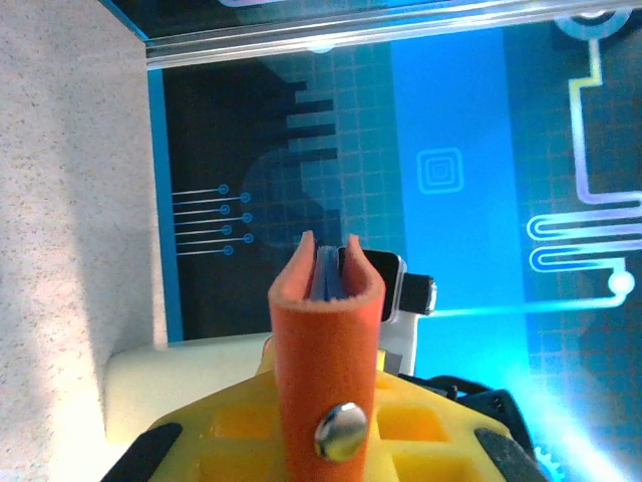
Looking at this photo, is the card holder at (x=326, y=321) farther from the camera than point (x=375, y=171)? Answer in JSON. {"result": false}
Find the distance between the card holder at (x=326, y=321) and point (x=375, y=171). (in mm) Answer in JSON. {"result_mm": 663}
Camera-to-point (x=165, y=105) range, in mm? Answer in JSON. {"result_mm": 723}
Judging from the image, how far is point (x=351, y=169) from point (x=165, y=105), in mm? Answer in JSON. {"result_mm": 367}
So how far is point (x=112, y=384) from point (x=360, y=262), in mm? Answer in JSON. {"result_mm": 508}
